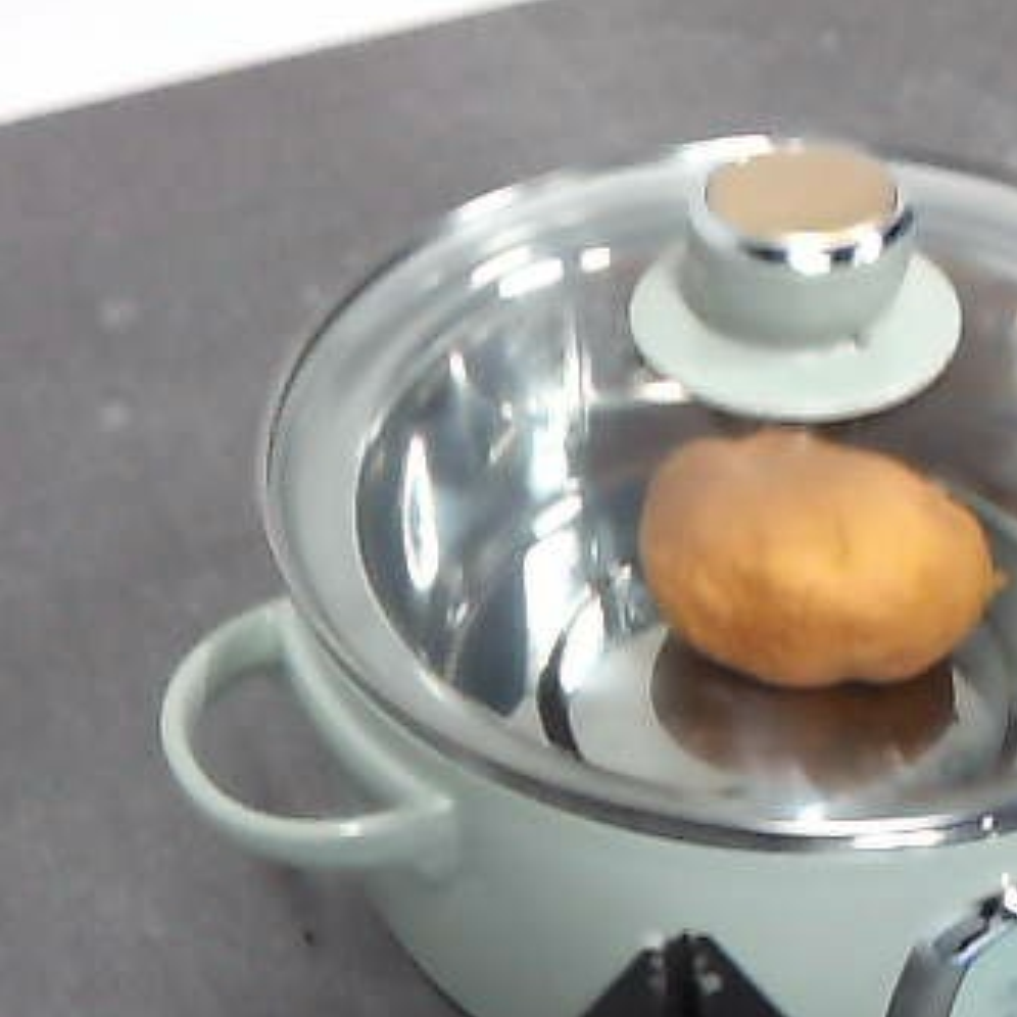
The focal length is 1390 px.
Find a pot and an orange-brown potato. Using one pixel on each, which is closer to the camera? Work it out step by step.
Pot: pixel (981, 862), depth: about 25.8 cm
Orange-brown potato: pixel (804, 562), depth: about 34.6 cm
Comparison: 25.8 < 34.6
Answer: pot
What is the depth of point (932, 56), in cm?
71.3
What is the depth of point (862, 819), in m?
0.250
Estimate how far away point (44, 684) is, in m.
0.458
